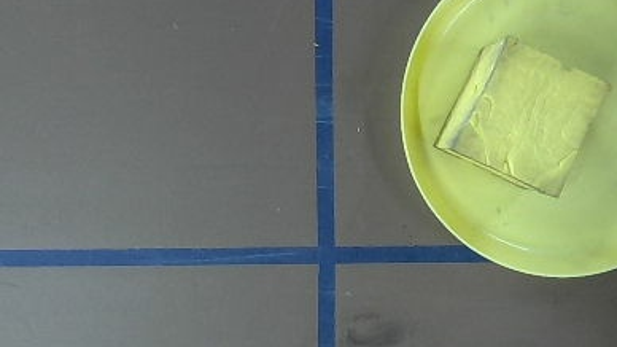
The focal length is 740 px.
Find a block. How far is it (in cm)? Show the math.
Position in the image: (522, 118)
Opposite edges: (494, 173), (551, 55)
Size in pixels = √((551 − 494)² + (173 − 55)²) = 131 px
True size ≈ 6.4 cm
Depth = focal length × true size ÷ size in pixels = 740 × 6.4 ÷ 131 = 36.2 cm
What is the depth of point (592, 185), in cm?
42.4
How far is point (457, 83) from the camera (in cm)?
41.6
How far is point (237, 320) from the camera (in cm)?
43.0
